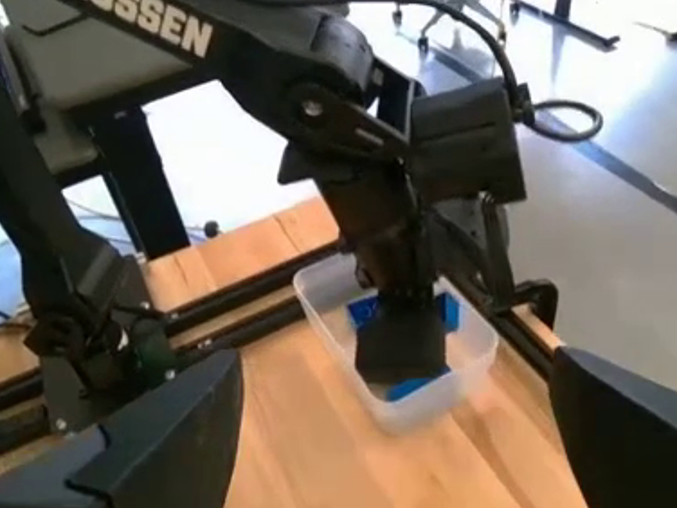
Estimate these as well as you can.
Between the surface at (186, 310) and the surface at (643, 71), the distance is 110.2 in.
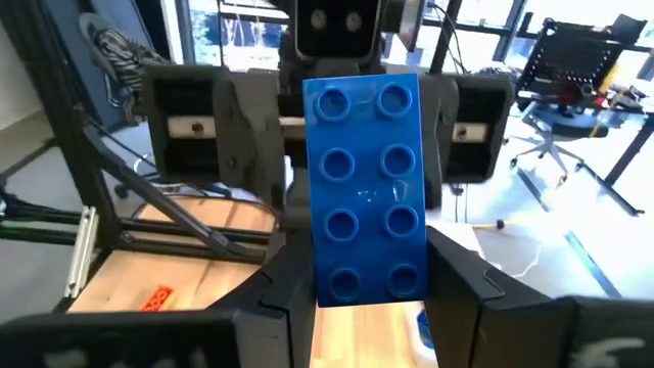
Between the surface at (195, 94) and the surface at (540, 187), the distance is 124.2 in.
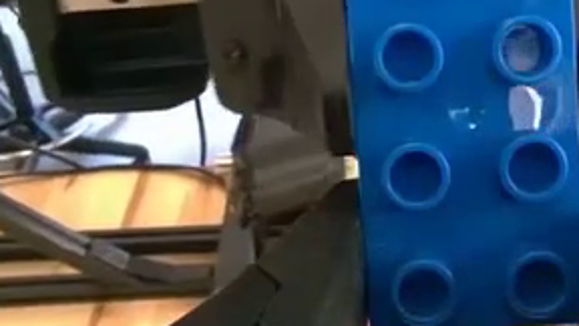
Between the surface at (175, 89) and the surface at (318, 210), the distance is 4.6 in.
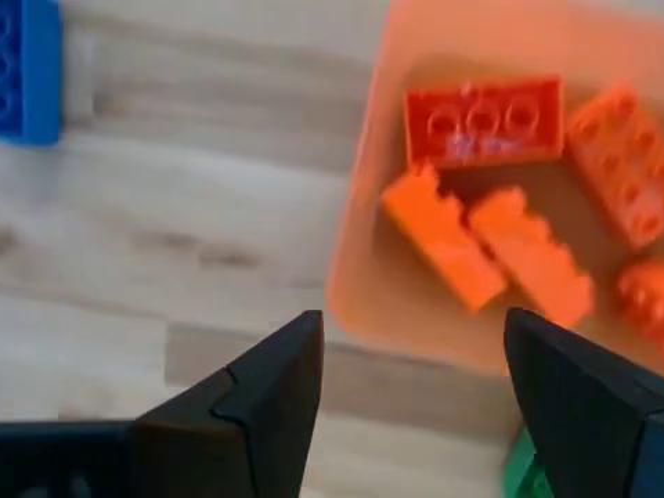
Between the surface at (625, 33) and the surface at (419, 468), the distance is 9.5 in.
